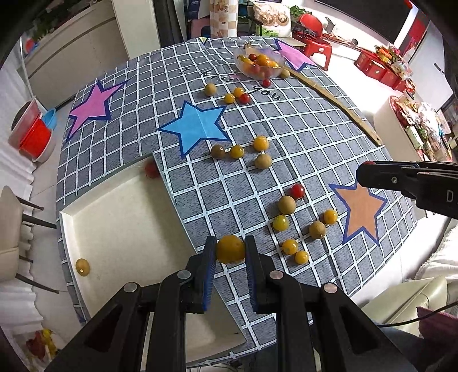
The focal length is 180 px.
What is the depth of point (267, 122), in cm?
30.3
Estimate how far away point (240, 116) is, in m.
0.306
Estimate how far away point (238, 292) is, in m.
0.214
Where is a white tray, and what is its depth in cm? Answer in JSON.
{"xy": [114, 217], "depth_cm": 23.4}
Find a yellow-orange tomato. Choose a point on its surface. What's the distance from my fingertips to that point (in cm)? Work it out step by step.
Where the fingertips would meet: at (230, 241), depth ≈ 13.1 cm
Yellow-orange tomato: at (230, 248), depth ≈ 11.4 cm
Ahead = object depth − fingertip depth = 11.4 − 13.1 = -1.7 cm
Right of the fingertips ≈ 0.0 cm
Down from the fingertips ≈ 0.1 cm
Straight-line distance = √(ahead² + right² + down²) = √((-1.7)² + 0.0² + 0.1²) = 1.7 cm
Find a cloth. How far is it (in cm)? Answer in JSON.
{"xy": [267, 208], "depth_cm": 25.3}
